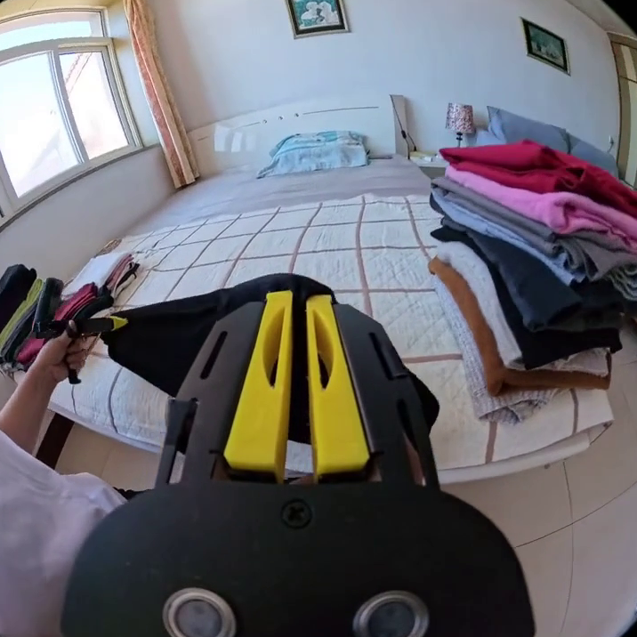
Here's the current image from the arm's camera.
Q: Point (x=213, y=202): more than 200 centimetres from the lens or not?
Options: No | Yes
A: No
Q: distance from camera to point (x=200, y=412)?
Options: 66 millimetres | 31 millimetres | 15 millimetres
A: 66 millimetres
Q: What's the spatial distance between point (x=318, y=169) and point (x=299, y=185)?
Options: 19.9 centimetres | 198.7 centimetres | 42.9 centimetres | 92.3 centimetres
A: 42.9 centimetres
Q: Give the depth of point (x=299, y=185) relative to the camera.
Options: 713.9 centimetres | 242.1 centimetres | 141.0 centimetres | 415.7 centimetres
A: 141.0 centimetres
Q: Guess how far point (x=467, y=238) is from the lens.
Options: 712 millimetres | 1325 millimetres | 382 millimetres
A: 382 millimetres
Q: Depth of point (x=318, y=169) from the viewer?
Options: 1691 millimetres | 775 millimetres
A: 1691 millimetres
